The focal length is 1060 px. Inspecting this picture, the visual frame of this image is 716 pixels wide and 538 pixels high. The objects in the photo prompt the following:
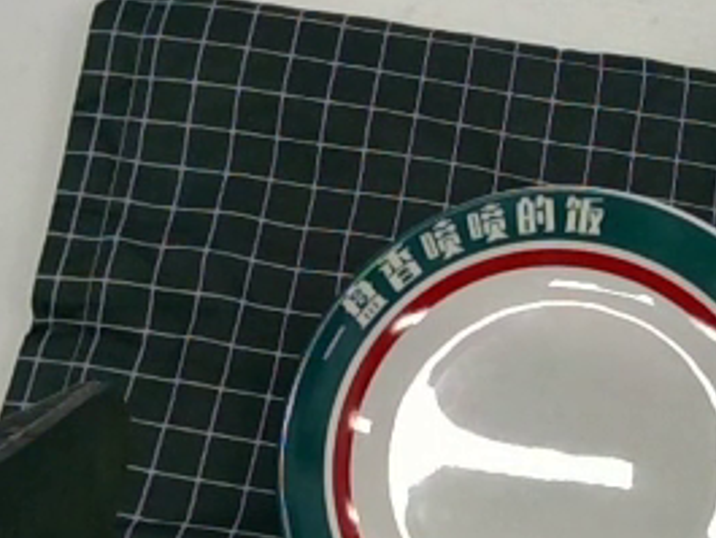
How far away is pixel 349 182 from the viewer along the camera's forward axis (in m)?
0.400

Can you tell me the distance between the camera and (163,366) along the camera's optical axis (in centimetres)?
38.8

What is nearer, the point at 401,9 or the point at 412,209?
the point at 412,209

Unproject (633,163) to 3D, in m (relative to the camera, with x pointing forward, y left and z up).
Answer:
(0.391, -0.104, 0.040)

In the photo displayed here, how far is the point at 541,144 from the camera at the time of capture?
15.63 inches

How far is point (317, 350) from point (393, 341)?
27 millimetres

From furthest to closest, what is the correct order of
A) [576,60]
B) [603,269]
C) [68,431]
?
[576,60]
[603,269]
[68,431]

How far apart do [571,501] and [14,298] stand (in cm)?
21.7

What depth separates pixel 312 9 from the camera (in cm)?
43.1

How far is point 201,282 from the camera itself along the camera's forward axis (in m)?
0.395

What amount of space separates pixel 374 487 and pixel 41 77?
0.690 feet

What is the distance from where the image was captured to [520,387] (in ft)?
1.218

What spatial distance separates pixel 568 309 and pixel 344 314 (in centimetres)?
8.1

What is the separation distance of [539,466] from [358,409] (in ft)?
0.217

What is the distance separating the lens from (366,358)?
37.1 centimetres

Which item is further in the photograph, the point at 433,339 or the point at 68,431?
the point at 433,339

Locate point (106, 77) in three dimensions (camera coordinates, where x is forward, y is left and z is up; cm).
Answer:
(41.4, 9.4, 7.2)

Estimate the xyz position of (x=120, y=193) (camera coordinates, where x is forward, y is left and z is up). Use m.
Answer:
(0.405, 0.087, 0.028)

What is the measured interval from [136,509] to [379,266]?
0.118 metres

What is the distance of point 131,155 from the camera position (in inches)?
16.07

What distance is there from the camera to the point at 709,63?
41.0 cm

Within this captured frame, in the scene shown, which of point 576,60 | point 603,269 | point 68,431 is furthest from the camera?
point 576,60

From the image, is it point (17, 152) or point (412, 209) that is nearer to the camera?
point (412, 209)
